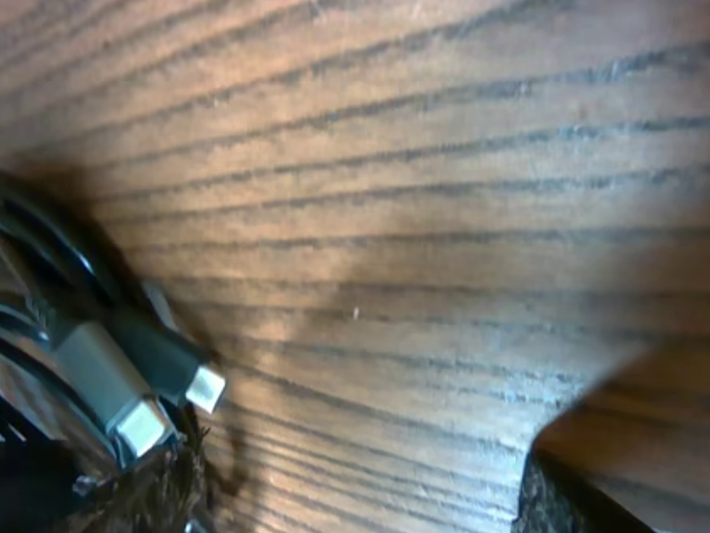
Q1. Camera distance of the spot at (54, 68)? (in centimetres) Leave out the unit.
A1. 12.4

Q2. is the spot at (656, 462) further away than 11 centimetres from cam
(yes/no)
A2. no

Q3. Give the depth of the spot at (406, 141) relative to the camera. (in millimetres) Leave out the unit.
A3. 87

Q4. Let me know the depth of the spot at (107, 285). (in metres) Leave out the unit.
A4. 0.126

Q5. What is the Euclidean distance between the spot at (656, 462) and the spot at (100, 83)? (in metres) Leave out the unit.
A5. 0.128

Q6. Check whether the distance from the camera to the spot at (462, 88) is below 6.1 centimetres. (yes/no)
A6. no

